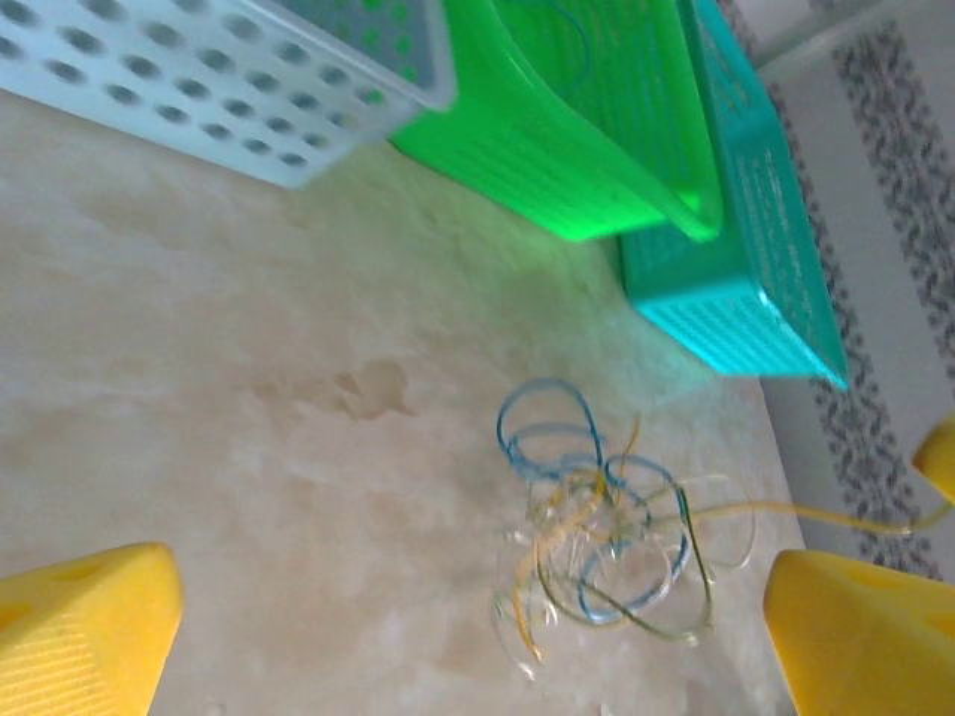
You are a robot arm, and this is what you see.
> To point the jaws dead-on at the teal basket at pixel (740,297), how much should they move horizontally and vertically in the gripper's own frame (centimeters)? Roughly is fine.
Move the gripper 18 centimeters right and 6 centimeters down.
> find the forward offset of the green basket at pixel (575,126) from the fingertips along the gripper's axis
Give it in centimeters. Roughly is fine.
Something like 19 centimeters.
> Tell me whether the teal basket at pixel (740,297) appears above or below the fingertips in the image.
The teal basket at pixel (740,297) appears above the fingertips in the image.
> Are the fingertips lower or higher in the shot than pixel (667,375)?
The fingertips are lower in the shot.
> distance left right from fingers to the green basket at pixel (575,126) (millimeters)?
43 millimeters right.
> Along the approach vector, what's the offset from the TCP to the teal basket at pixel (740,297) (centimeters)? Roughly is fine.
That'd be 31 centimeters.
